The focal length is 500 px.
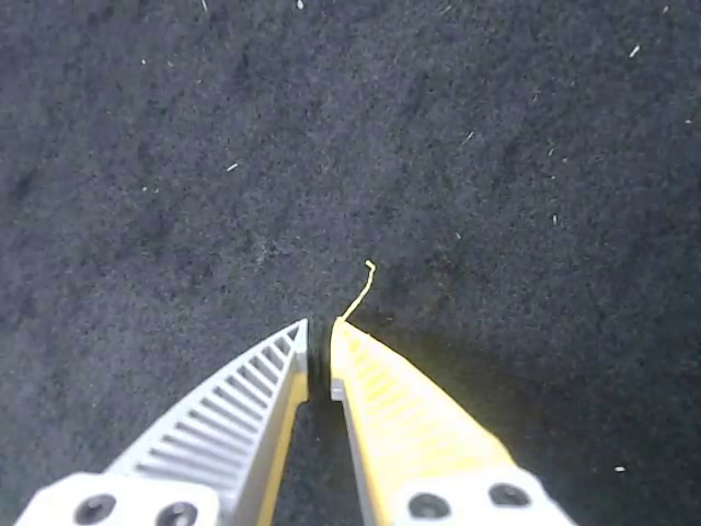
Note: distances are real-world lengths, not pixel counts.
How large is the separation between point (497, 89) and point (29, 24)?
0.148m

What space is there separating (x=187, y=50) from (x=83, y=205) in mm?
57

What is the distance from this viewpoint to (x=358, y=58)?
0.147m

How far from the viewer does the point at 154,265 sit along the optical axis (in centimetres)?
14.9

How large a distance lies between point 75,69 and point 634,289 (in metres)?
0.177

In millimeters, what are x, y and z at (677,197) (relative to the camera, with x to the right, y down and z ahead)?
(91, -16, 135)

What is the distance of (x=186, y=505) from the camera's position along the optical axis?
7.1cm

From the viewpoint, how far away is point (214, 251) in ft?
0.483

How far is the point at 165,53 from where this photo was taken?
15.4 cm

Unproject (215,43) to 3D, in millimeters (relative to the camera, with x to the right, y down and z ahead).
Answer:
(-38, -65, 152)

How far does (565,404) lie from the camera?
0.437 ft

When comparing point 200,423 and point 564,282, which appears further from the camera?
point 564,282

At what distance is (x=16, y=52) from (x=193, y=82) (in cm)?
6.0

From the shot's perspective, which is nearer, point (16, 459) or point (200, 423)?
point (200, 423)

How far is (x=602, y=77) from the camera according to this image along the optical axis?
0.139 metres

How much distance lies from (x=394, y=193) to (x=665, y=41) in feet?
0.282

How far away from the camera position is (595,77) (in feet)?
0.458

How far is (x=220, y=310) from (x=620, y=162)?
11.9 cm

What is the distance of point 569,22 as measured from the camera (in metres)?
0.142

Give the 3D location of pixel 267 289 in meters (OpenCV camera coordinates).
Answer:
(-0.021, 0.010, 0.145)

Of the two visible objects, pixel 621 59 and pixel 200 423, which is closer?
pixel 200 423
